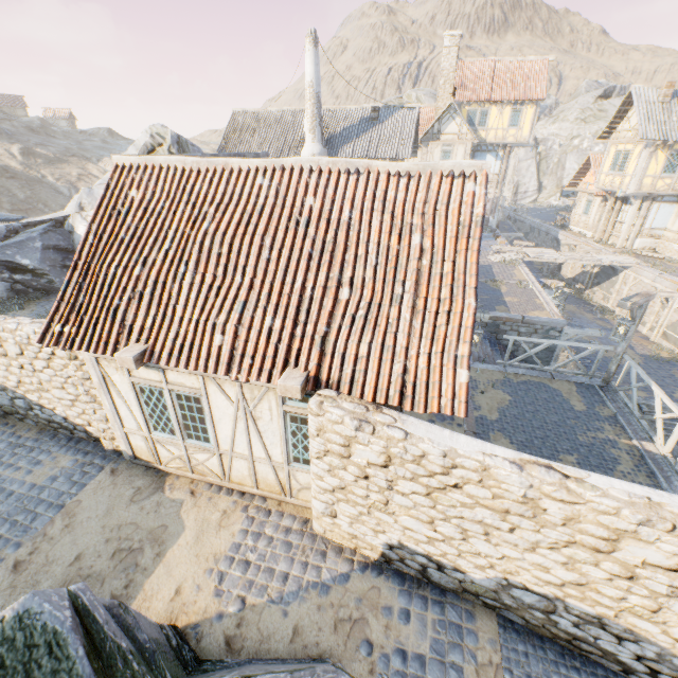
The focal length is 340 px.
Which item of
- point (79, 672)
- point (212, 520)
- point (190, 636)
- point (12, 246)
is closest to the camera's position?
point (79, 672)

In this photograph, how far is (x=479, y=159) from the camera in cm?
3011

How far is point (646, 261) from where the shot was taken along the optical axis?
22.0m

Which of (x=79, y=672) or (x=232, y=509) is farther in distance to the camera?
(x=232, y=509)

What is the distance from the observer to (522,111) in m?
27.4

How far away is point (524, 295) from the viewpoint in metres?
17.1

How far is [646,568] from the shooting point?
376 centimetres

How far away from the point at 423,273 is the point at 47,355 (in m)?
7.74

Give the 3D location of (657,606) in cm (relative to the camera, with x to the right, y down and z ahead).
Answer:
(367, 309, 391)

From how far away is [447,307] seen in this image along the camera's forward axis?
205 inches

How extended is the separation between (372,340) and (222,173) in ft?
15.5

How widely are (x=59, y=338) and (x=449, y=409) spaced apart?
277 inches

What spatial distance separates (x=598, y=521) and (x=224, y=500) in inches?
243

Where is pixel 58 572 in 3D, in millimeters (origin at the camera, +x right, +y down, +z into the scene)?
(-4672, 3895, 5652)

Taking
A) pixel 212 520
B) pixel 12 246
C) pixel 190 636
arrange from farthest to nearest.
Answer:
pixel 12 246 → pixel 212 520 → pixel 190 636

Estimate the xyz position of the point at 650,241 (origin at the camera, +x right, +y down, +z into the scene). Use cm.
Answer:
(2210, -694, 2402)

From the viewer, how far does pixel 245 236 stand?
20.7ft

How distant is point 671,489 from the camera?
279 inches

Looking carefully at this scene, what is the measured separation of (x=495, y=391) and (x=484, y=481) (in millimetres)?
6537

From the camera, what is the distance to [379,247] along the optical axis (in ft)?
18.9

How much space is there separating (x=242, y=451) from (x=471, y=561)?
424cm

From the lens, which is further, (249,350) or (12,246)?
(12,246)

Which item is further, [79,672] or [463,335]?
[463,335]
